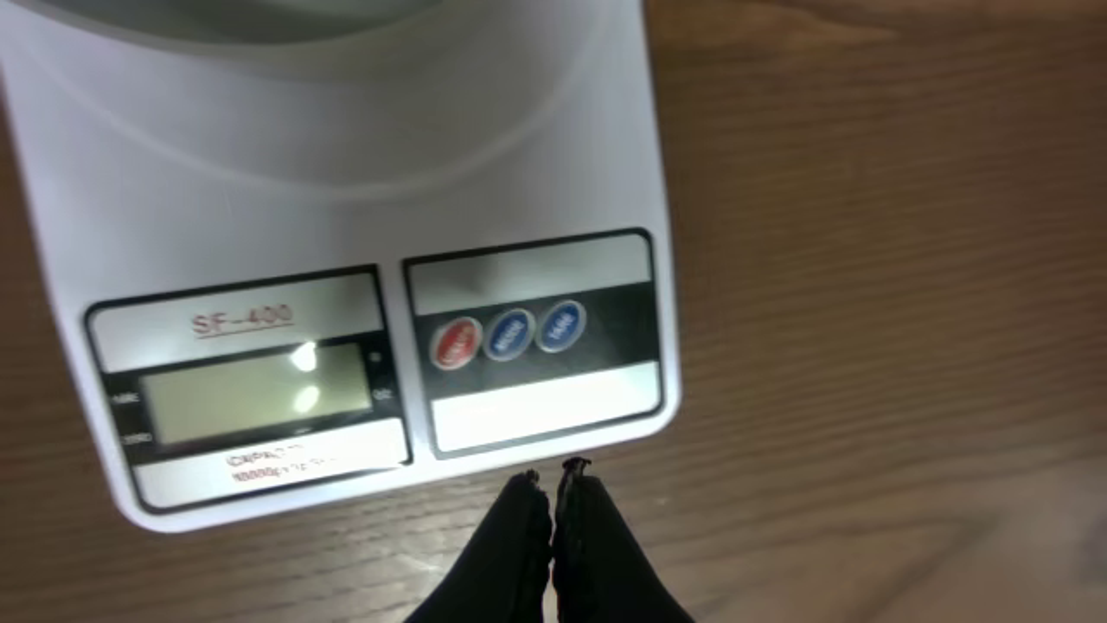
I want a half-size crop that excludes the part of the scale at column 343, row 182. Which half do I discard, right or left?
Left.
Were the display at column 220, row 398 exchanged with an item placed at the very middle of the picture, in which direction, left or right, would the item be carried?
Left.
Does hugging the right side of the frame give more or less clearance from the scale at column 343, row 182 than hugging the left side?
More.
